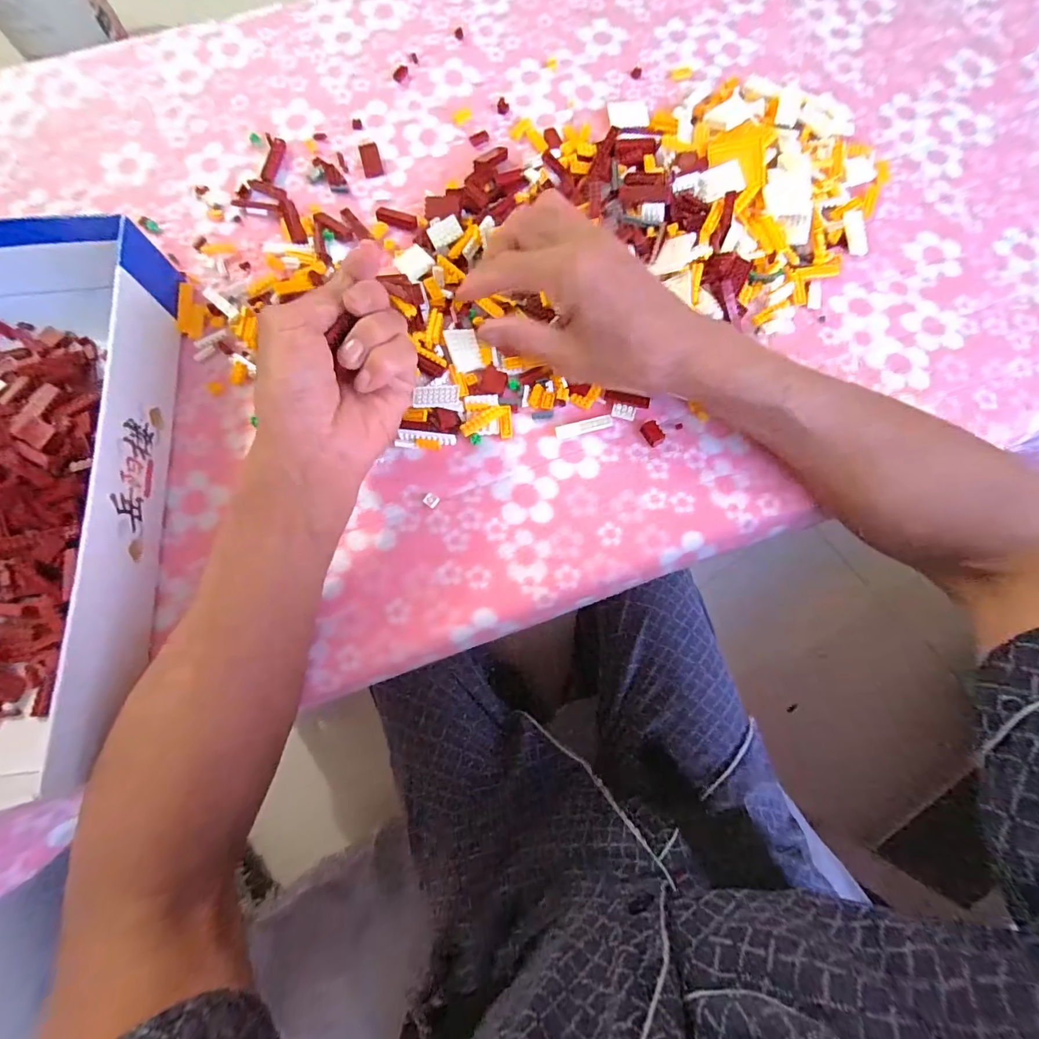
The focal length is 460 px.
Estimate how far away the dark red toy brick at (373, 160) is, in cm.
38.1
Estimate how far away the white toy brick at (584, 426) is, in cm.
32.2
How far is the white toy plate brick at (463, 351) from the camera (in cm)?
33.4
